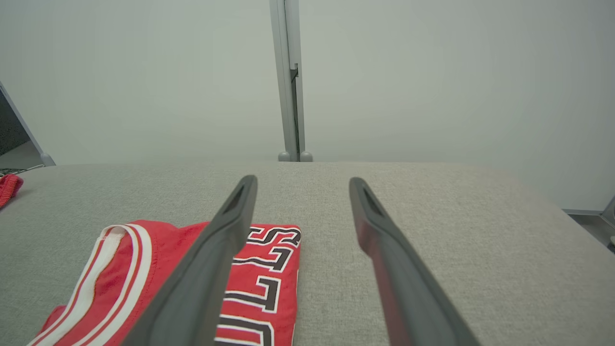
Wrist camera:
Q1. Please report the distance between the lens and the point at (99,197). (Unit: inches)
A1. About 14.3 in.

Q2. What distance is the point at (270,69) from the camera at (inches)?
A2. About 24.4 in.

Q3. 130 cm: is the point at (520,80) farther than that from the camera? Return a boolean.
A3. False

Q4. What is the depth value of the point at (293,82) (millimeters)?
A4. About 648 mm.

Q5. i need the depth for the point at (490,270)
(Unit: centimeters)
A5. About 22.5 cm.

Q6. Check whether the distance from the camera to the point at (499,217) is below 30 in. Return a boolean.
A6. True

